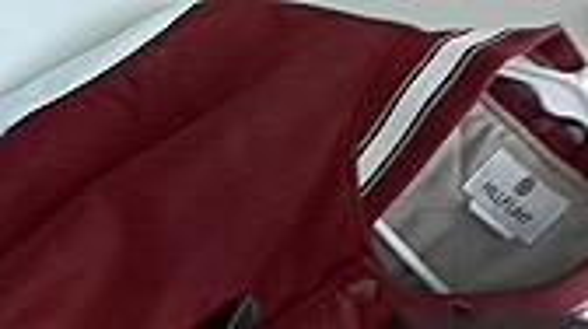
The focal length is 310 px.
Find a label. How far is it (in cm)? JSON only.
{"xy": [516, 204], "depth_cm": 19.8}
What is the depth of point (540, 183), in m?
0.195
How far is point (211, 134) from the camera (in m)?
0.205
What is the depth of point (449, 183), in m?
0.209
